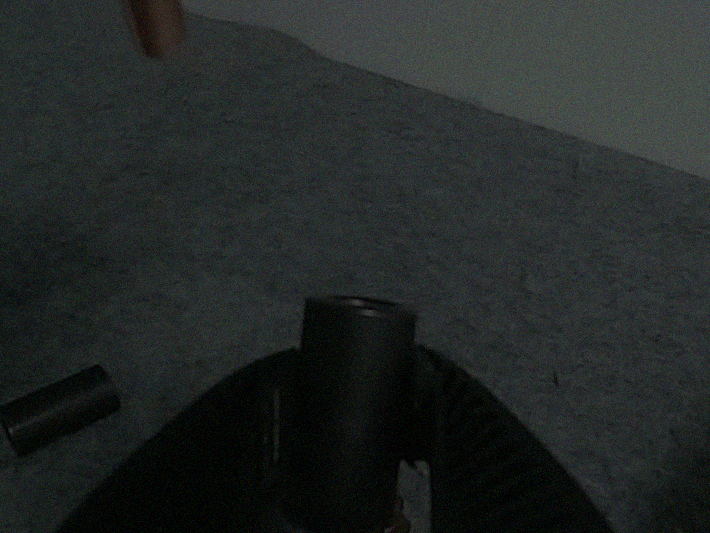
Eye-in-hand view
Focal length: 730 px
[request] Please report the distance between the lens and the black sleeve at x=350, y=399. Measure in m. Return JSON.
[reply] {"estimate_m": 0.121}
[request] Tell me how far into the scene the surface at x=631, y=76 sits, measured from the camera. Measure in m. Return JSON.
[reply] {"estimate_m": 0.414}
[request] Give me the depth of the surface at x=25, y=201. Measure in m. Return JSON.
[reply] {"estimate_m": 0.344}
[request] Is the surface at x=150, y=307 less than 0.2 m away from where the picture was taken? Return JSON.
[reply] {"estimate": false}
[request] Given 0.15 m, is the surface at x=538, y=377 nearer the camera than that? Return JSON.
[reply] {"estimate": false}
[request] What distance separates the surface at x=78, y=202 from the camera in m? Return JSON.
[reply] {"estimate_m": 0.346}
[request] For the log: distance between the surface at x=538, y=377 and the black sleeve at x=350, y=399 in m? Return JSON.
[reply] {"estimate_m": 0.179}
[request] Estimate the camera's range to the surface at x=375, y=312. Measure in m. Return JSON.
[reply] {"estimate_m": 0.122}
